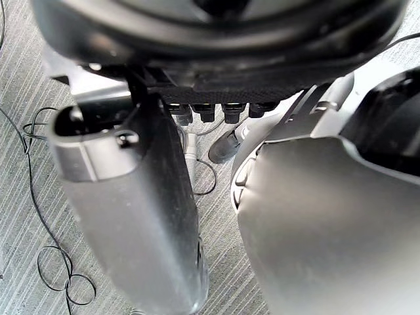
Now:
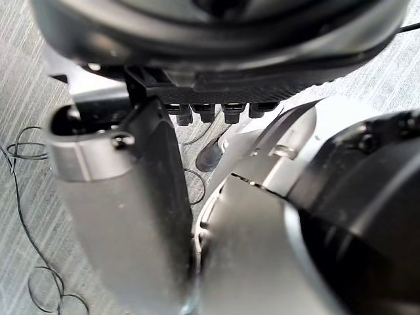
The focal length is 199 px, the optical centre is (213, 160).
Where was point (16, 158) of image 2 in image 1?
[31, 137]
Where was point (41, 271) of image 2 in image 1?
[50, 250]
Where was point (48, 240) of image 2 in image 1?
[59, 220]
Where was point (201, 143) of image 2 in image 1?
[214, 134]
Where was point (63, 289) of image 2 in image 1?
[71, 268]
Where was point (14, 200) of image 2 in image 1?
[27, 179]
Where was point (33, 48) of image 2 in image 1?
hidden
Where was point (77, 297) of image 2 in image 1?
[85, 277]
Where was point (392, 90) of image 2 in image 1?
hidden
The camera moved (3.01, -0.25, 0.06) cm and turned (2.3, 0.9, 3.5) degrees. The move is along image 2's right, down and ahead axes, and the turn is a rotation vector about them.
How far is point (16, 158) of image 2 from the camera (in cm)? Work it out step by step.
Same point in image 1: (31, 137)
Lens distortion: small
Corrected for the turn = (31, 137) rotated by (-2.3, -0.9, -3.5) degrees = (25, 156)
Shift in x = 25 − 16 = 9 px, too small to triangulate
Depth by eye ≈ 68.7 cm
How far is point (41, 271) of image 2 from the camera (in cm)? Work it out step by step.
Same point in image 1: (50, 250)
Lens distortion: small
Corrected for the turn = (50, 250) rotated by (-2.3, -0.9, -3.5) degrees = (48, 271)
Shift in x = 48 − 41 = 7 px, too small to triangulate
Depth by eye ≈ 71.0 cm
